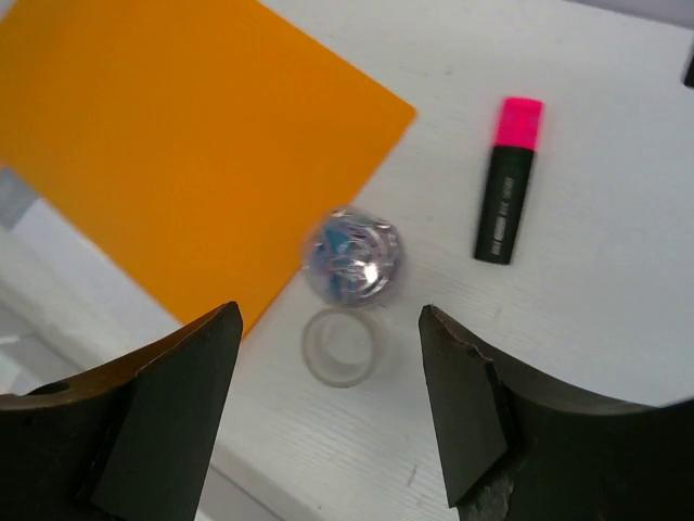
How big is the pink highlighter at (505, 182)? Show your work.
Real size ≈ 10.5 cm
Opposite edges: (489, 262), (524, 98)
Size in pixels = √((524 - 489)² + (262 - 98)²) = 168 px
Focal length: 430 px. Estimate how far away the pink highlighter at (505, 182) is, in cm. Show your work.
Distance from the camera = focal length · real size / size in pixels = 430 · 10.5 / 168 = 26.9 cm
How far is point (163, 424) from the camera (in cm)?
8.9
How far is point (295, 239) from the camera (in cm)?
29.0
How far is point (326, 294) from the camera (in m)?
0.243
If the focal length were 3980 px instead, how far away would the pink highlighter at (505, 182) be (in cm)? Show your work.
Distance from the camera = focal length · real size / size in pixels = 3980 · 10.5 / 168 = 248.8 cm
